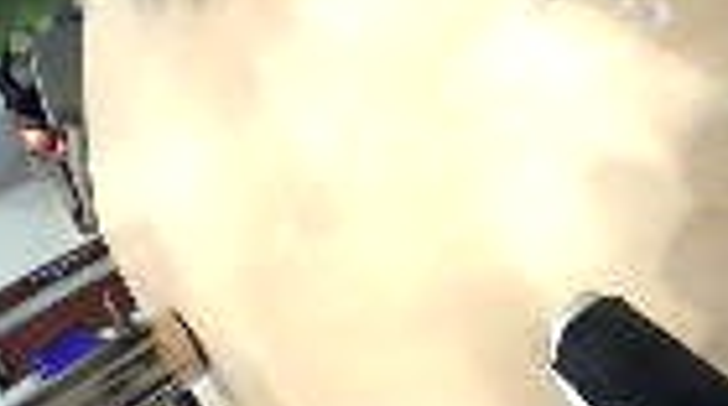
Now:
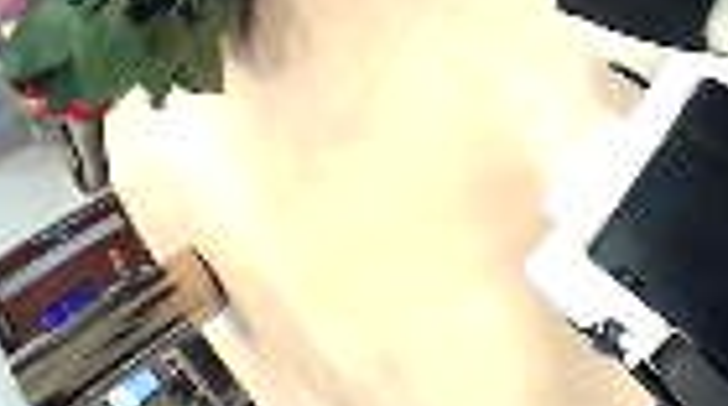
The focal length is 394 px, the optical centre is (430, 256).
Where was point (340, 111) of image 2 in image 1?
[303, 207]
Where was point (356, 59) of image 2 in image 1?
[315, 153]
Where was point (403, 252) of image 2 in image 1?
[376, 358]
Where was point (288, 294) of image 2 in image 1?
[267, 374]
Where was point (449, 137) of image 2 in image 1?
[419, 250]
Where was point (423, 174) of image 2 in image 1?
[393, 284]
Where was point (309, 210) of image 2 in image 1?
[280, 301]
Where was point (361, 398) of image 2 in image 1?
out of view
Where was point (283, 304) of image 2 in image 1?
[263, 383]
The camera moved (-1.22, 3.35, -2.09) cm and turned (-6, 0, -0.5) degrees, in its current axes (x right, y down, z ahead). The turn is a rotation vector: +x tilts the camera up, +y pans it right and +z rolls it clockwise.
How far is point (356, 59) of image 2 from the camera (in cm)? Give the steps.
Same point in image 1: (315, 153)
Lens distortion: too large to triangulate
Depth ≈ 17.3 cm
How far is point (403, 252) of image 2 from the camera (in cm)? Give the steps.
Same point in image 1: (376, 358)
Lens distortion: small
Without the rotation = (376, 358) rotated by (6, 0, 0.5) degrees = (376, 315)
Disparity in y = 315 - 252 = 63 px
Pixels from centre = 315 - 256 = 59 px
Depth = (focal length * move down - pixels from centre * move ahead) / disparity = (394 * 3.35 - 59 * (-2.09)) / 63 = (1319.9 - (-123.31)) / 63 = 1443.21 / 63 = 22.9 cm
